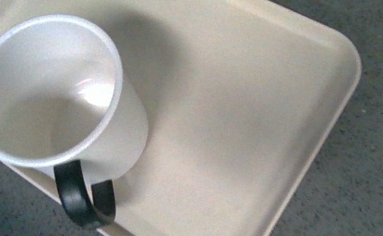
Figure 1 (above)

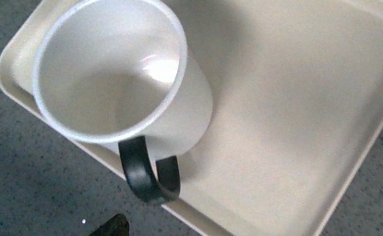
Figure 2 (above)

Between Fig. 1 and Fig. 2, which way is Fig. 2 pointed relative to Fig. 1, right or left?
left
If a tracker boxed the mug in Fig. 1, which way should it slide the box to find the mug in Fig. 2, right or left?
right
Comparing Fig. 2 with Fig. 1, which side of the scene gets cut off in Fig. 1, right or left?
left
